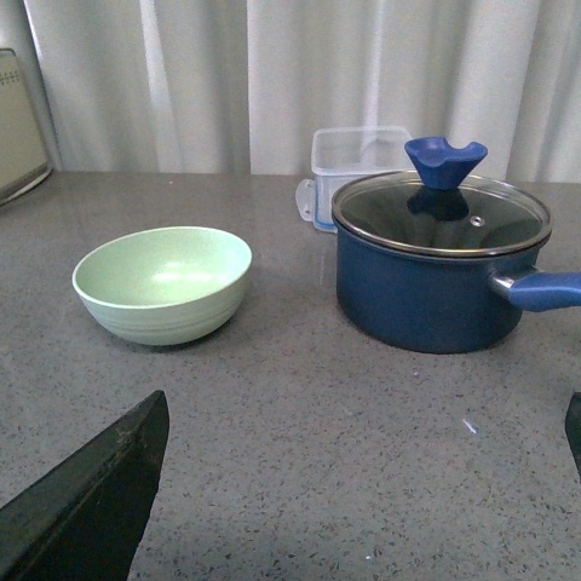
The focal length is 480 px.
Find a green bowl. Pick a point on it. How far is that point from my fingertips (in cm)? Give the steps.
Where the fingertips would meet: at (356, 404), depth ≈ 10.0 cm
Green bowl: at (162, 285), depth ≈ 43.3 cm
Forward = object depth - fingertip depth = 43.3 - 10.0 = 33.3 cm
Right of the fingertips ≈ -14.8 cm
Down from the fingertips ≈ -3.3 cm
Total distance = sqrt(forward^2 + right^2 + down^2) = sqrt(33.3^2 + (-14.8)^2 + (-3.3)^2) = 36.6 cm
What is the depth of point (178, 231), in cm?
43.2
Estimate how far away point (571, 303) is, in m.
0.281
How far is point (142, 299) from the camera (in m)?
0.417
